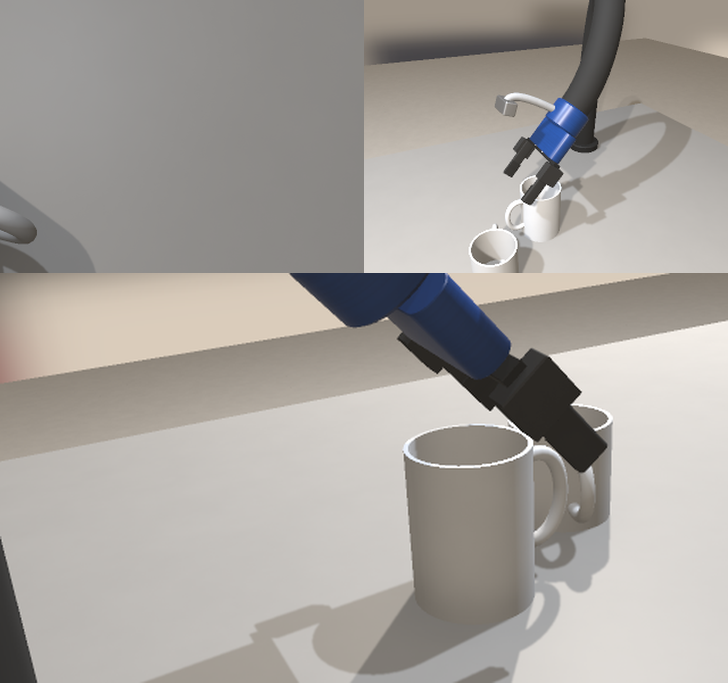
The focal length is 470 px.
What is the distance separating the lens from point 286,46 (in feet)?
1.027

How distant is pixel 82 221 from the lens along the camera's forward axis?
0.256 metres

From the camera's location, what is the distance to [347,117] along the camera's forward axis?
0.977 ft

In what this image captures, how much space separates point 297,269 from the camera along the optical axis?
26.0 centimetres

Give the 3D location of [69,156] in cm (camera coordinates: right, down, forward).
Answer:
(-6.6, 1.2, 27.0)

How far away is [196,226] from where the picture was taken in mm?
262

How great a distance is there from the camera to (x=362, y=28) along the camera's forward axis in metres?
0.323

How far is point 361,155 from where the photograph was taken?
11.39 inches

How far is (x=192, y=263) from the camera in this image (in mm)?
254

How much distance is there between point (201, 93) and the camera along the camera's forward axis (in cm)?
29.5
